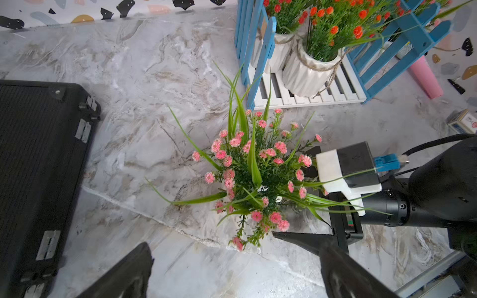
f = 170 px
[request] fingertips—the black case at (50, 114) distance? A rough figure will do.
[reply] 0.33 m
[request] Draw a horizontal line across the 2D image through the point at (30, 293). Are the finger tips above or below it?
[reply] above
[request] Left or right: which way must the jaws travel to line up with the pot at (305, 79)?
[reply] right
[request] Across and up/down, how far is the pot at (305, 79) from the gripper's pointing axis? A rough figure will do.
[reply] 0.13 m right / 0.06 m up
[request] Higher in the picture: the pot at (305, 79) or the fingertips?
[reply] the pot at (305, 79)
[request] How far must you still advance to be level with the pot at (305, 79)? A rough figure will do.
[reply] 0.28 m
